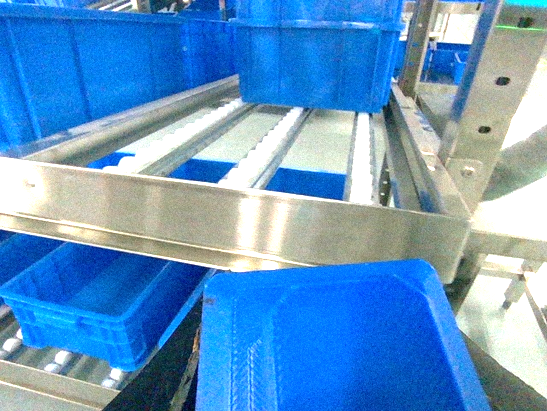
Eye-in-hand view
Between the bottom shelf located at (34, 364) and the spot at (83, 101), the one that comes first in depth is the spot at (83, 101).
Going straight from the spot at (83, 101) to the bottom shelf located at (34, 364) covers 642 mm.
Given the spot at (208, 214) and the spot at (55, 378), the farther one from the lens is the spot at (55, 378).
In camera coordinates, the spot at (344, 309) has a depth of 64 mm.
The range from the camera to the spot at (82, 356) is 812 mm.
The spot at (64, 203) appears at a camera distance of 377 mm.
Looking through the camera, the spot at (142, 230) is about 372 mm away.
